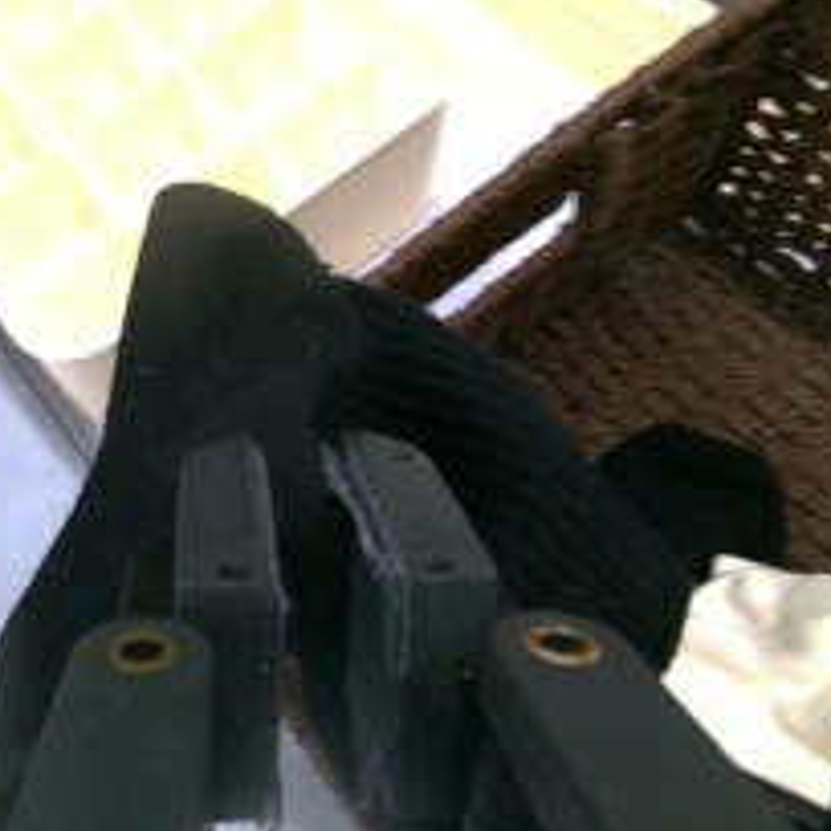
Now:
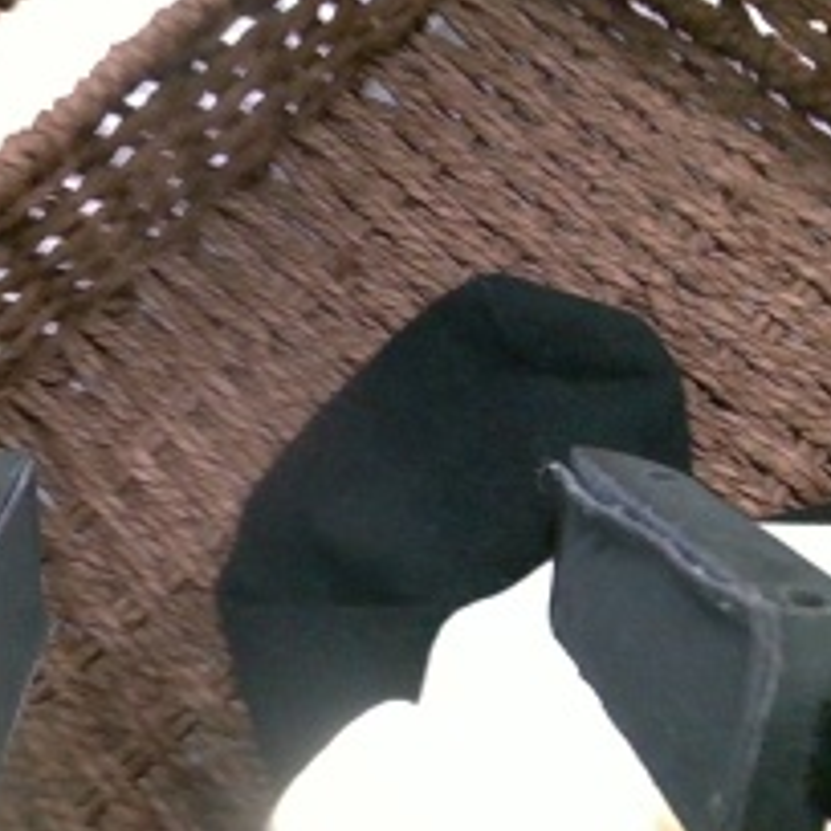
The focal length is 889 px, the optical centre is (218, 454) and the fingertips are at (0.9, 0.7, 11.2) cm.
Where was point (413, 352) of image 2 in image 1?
[618, 461]
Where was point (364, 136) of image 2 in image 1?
[586, 328]
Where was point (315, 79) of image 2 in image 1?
[562, 290]
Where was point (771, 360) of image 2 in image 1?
out of view
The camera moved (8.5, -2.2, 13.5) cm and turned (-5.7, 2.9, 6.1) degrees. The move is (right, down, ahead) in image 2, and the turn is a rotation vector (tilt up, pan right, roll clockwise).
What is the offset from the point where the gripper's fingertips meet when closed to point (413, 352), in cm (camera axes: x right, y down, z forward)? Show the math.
In image 1: (618, 461)
Lens distortion: small
Without the rotation = (618, 461) rotated by (5.7, -2.9, -6.1) degrees = (561, 334)
Disparity in x = 561 - 413 = 148 px
Pixels from centre = 561 - 218 = 343 px
Depth = (focal length * move right - pixels from centre * move ahead) / disparity = (889 * 8.5 - 343 * 13.5) / 148 = (7556.5 - 4630.5) / 148 = 2926 / 148 = 19.8 cm
Right of the camera = (x - centre x) * depth / focal length = (413 - 218) * 19.8 / 889 = 4.3 cm
Down from the camera = (y - centre y) * depth / focal length = (352 - 454) * 19.8 / 889 = -2.3 cm
Offset = (right, down, depth) - fingertips = (4.3, -2.3, 19.8) - (0.9, 0.7, 11.2) = (3.4, -3.0, 8.6) cm
Would the fingertips close on that exact spot? no
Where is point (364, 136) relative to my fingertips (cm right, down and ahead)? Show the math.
In image 1: (586, 328)
Lens distortion: small
Without the rotation = (586, 328) rotated by (5.7, -2.9, -6.1) degrees = (521, 203)
Disparity in x = 521 - 364 = 157 px
Pixels from centre = 521 - 218 = 303 px
Depth = (focal length * move right - pixels from centre * move ahead) / disparity = (889 * 8.5 - 303 * 13.5) / 157 = (7556.5 - 4090.5) / 157 = 3466 / 157 = 22.1 cm
Right of the camera = (x - centre x) * depth / focal length = (364 - 218) * 22.1 / 889 = 3.6 cm
Down from the camera = (y - centre y) * depth / focal length = (136 - 454) * 22.1 / 889 = -7.9 cm
Offset = (right, down, depth) - fingertips = (3.6, -7.9, 22.1) - (0.9, 0.7, 11.2) = (2.7, -8.6, 10.9) cm
Would the fingertips close on that exact spot? no
